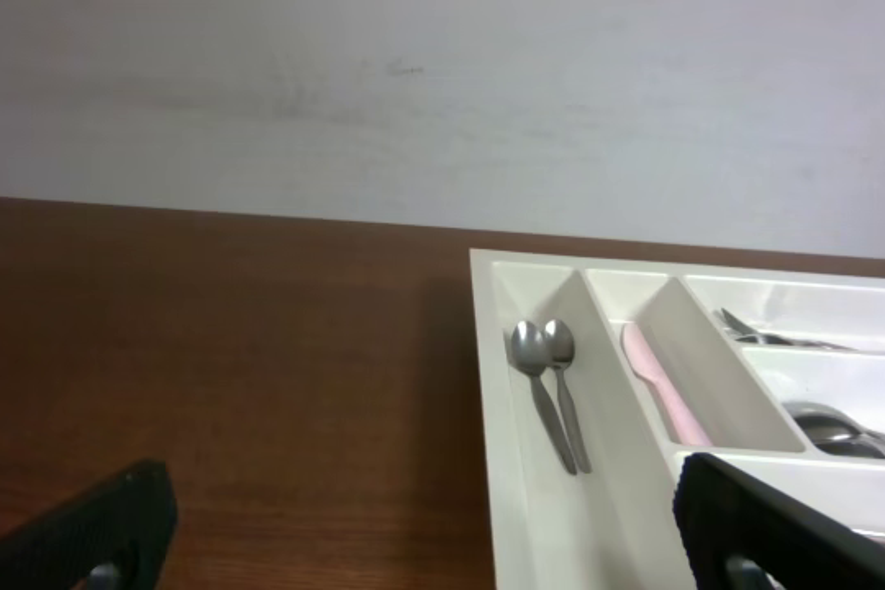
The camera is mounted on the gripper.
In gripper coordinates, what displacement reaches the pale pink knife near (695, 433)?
right: 17.5 centimeters, down: 16.2 centimeters, forward: 20.3 centimeters
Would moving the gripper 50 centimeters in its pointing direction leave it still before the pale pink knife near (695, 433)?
no
